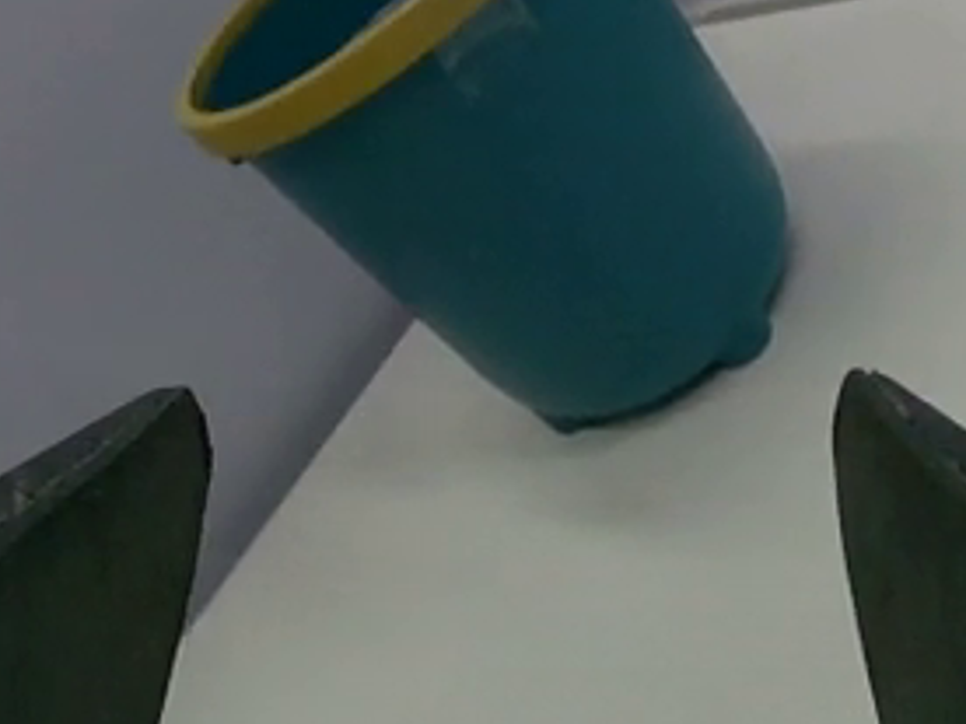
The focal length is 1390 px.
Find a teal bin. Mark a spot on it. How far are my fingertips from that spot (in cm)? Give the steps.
Where the fingertips would meet: at (517, 409), depth ~ 14.9 cm
Teal bin: at (516, 134), depth ~ 62.2 cm
Forward = object depth - fingertip depth = 62.2 - 14.9 = 47.3 cm
Right of the fingertips ~ -1.7 cm
Down from the fingertips ~ -6.2 cm
Total distance = sqrt(forward**2 + right**2 + down**2) = sqrt(47.3**2 + (-1.7)**2 + (-6.2)**2) = 47.7 cm
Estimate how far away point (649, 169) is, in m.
0.660
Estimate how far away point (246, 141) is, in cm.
62.6
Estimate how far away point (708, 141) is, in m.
0.684
